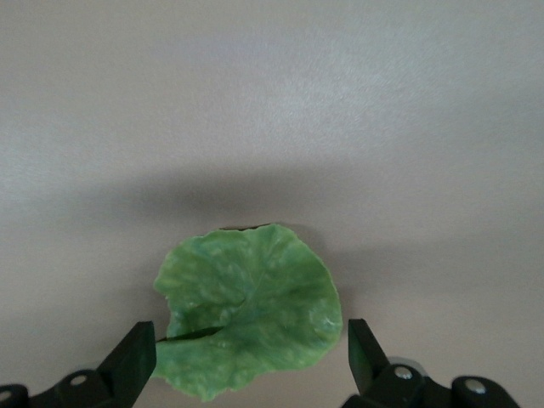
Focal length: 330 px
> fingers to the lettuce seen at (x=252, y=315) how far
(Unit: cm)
2.6cm
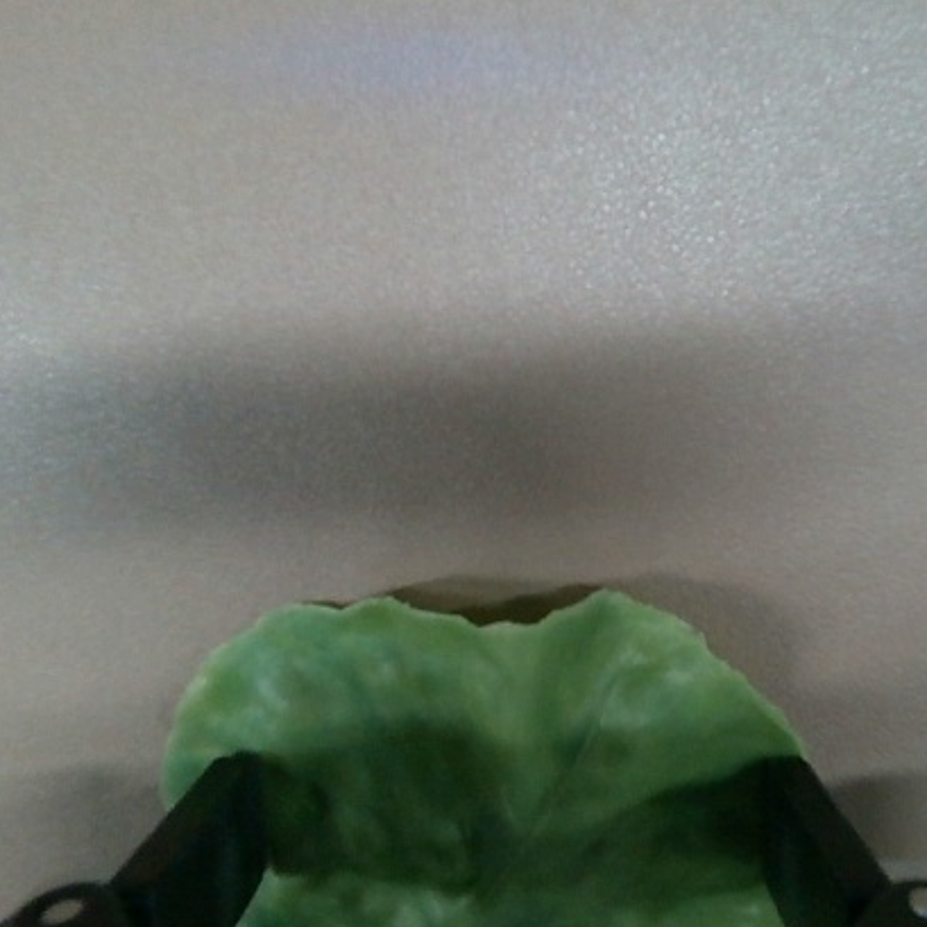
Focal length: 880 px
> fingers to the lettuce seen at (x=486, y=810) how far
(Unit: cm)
2.8cm
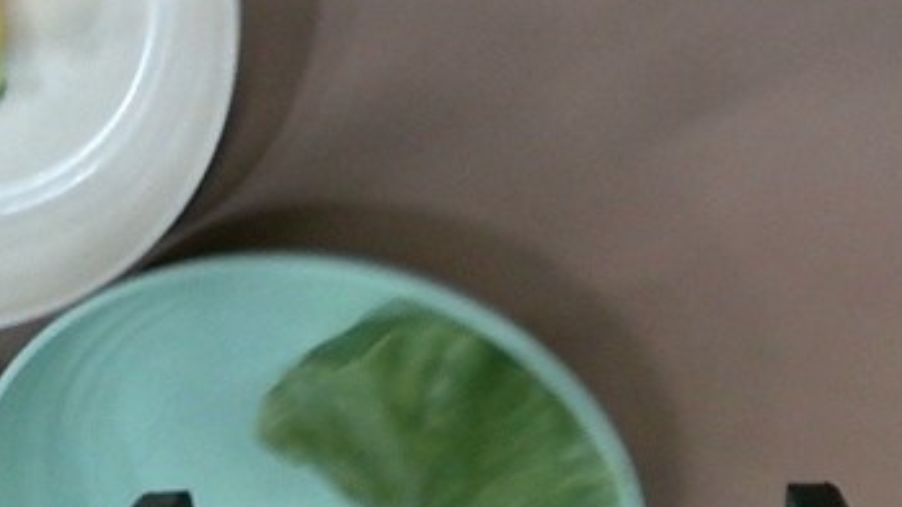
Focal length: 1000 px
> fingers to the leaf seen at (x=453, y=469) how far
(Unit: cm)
13.2cm
